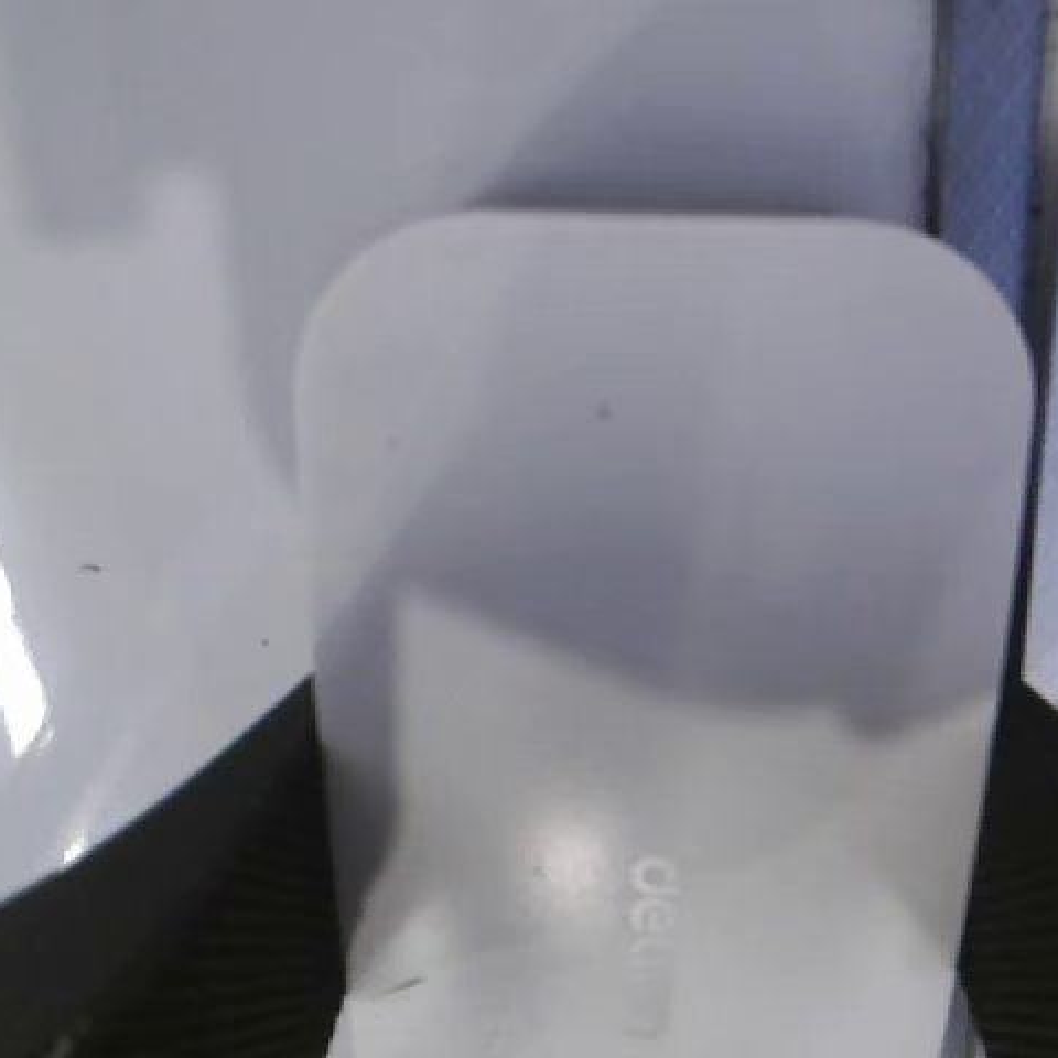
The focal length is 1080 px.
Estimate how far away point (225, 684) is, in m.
0.133
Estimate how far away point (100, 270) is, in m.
0.112
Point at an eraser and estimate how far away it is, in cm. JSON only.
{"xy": [660, 616], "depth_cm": 9.6}
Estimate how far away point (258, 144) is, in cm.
10.7
